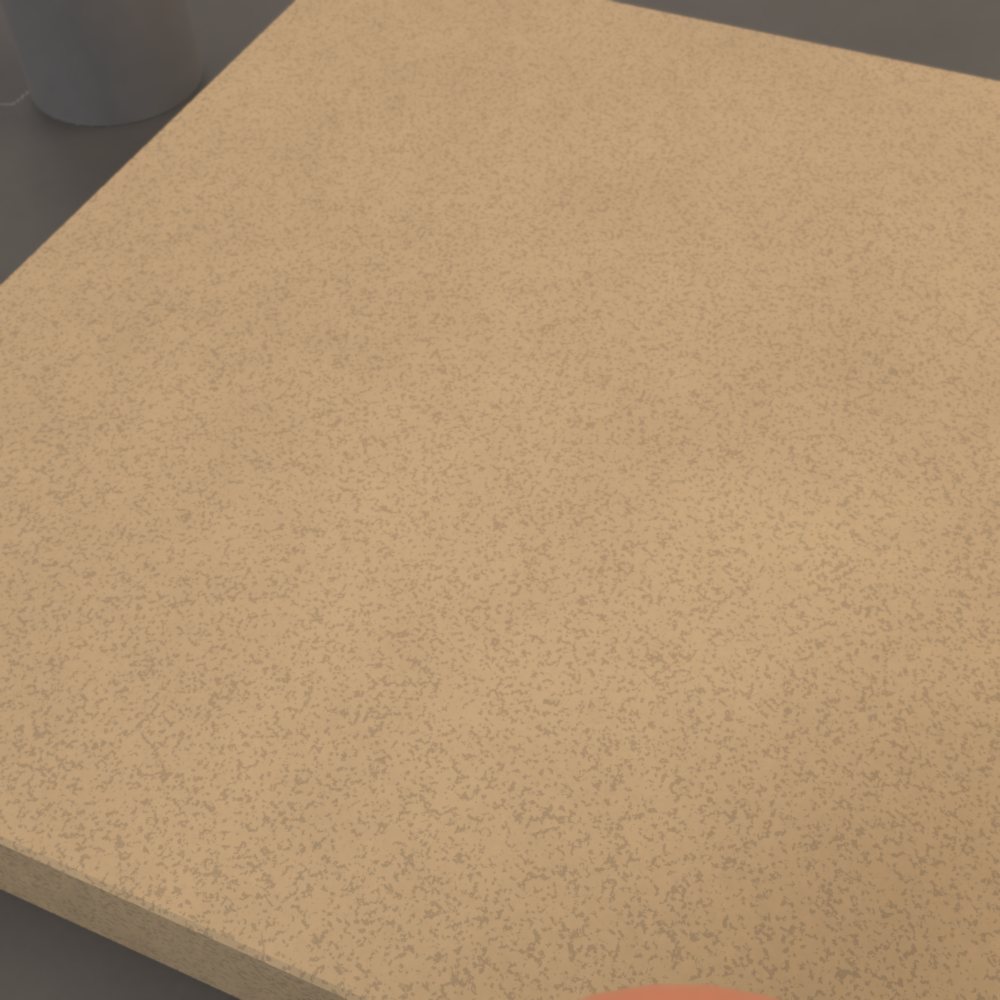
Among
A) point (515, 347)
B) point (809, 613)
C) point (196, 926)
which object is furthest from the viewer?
point (515, 347)

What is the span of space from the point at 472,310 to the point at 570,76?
0.282ft

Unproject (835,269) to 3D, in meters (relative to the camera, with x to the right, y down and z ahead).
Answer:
(0.067, -0.046, 0.244)

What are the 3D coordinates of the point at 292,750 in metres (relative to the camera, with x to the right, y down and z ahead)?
(-0.030, 0.036, 0.176)

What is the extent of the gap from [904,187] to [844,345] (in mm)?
54

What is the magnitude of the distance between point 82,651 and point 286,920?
5.5 cm

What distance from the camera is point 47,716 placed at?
180 mm

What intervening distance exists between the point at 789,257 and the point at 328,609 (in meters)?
0.121

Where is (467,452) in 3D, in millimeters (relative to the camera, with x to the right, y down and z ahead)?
(-6, -8, 213)

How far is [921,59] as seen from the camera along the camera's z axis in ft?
1.128

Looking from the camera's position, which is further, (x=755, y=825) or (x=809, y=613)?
(x=809, y=613)

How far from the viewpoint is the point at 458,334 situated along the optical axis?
0.762ft

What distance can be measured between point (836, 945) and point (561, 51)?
0.219 m

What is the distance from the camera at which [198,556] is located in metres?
0.199

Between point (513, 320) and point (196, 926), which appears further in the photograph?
point (513, 320)

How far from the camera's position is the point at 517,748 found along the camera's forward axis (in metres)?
0.176

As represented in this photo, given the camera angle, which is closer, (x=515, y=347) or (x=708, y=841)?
(x=708, y=841)

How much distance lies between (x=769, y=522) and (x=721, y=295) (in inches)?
2.25

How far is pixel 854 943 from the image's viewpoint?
15.8 centimetres

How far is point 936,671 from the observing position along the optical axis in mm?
184

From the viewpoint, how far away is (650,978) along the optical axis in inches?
6.12

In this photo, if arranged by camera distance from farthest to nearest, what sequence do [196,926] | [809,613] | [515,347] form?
[515,347] → [809,613] → [196,926]

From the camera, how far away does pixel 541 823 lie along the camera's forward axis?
0.554 feet
